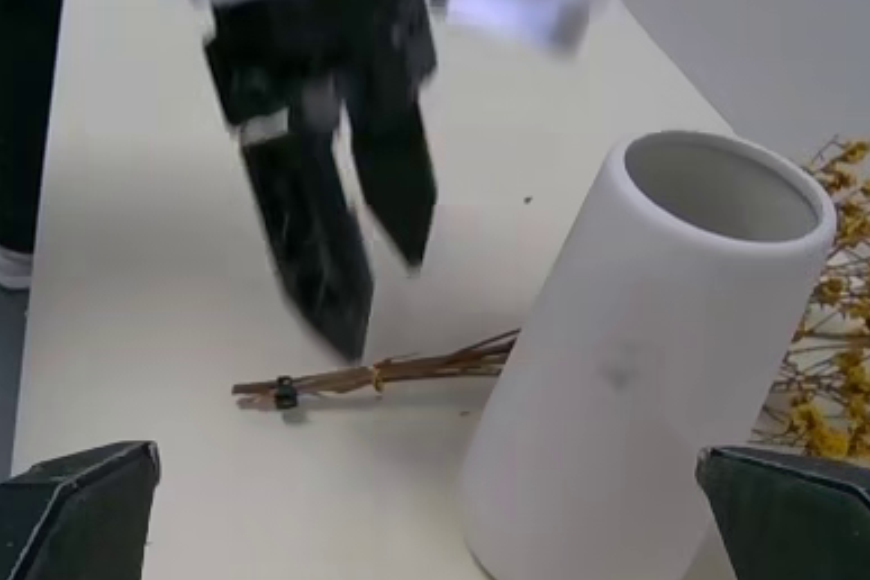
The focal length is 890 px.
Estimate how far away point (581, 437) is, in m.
0.245
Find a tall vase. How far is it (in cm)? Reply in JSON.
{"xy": [671, 304], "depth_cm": 21.4}
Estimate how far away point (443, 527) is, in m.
0.309
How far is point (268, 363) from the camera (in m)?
0.353
